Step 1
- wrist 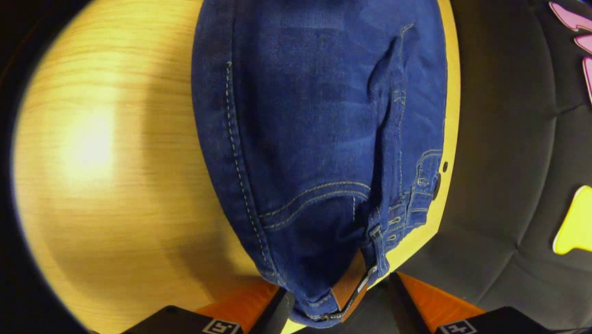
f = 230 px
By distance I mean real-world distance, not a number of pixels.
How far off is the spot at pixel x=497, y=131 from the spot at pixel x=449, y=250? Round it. 14 inches.
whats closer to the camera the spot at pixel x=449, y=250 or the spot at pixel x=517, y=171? The spot at pixel x=517, y=171.
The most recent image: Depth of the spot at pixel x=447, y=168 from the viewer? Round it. 15 inches.
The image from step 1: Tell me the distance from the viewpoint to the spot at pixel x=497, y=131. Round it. 12 inches.
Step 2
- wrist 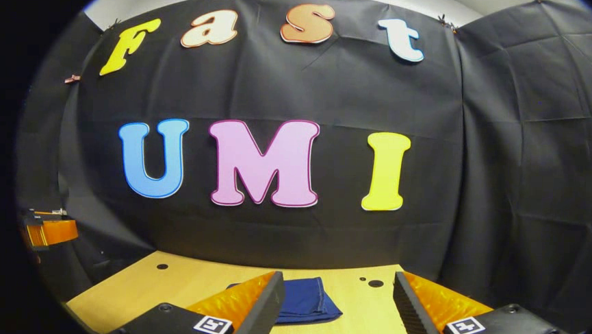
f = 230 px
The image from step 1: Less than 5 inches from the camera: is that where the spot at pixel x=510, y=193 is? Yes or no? No.
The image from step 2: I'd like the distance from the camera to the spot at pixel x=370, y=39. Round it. 22 inches.
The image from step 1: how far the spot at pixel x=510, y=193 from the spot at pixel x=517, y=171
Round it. 2 inches.
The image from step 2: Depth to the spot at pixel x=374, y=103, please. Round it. 23 inches.
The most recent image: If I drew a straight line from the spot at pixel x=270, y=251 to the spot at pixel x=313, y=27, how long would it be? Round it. 32 inches.
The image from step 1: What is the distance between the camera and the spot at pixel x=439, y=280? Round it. 17 inches.
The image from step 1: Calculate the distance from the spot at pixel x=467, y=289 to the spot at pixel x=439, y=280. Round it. 4 inches.
